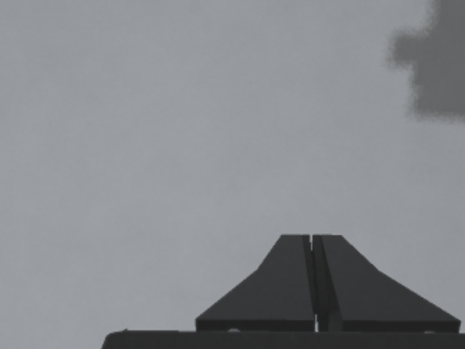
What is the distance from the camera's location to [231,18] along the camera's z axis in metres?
0.213

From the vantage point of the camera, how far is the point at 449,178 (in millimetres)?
212

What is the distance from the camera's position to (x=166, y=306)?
0.859ft

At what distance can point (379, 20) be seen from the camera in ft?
0.654

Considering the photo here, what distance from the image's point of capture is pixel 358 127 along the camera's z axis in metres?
0.215

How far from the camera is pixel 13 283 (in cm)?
27.7

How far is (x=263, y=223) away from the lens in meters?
0.238

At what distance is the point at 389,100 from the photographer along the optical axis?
20.8 cm

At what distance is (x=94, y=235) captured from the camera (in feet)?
0.850
